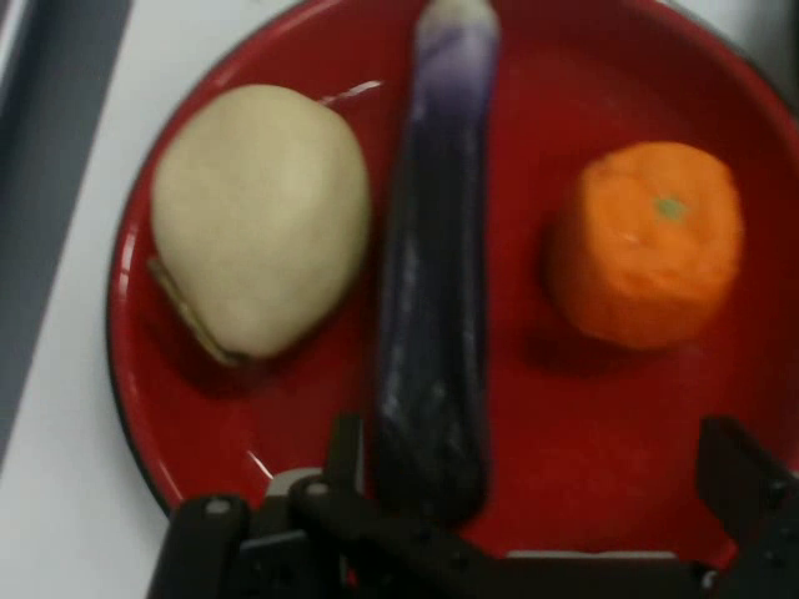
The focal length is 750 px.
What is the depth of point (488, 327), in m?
0.28
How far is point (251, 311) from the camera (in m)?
0.25
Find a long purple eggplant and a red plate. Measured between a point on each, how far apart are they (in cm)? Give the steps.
Long purple eggplant: pixel (431, 418), depth: about 23.6 cm
Red plate: pixel (594, 424), depth: about 26.0 cm
Gap across the image: about 5.7 cm
Depth gap = 26.0 - 23.6 = 2.4 cm
Straight-line distance = sqrt(gap across the image^2 + depth gap^2) = sqrt(5.7^2 + 2.4^2) = 6.2 cm
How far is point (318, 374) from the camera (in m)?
0.28
